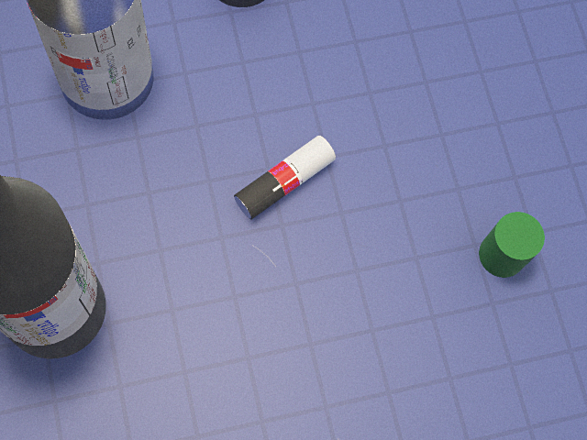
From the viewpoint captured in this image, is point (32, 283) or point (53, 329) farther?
point (53, 329)

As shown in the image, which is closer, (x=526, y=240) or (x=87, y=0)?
(x=87, y=0)

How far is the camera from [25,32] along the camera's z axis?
24.86 inches

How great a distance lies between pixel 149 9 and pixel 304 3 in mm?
101

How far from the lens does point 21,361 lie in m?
0.566

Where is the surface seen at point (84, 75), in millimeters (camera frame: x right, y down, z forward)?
(-118, -82, 558)

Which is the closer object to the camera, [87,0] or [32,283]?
[32,283]

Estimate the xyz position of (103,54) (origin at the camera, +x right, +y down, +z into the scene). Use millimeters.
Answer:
(-104, -90, 537)

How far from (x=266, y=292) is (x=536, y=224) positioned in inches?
6.39

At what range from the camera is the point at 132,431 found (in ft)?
1.827

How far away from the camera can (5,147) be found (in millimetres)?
606

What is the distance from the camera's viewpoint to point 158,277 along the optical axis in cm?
58.6

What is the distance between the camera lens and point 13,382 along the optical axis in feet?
1.843

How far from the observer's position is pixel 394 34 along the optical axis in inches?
25.41

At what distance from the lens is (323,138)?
60.0 cm

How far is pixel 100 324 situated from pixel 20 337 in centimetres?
6.6

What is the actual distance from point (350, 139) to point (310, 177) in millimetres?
40
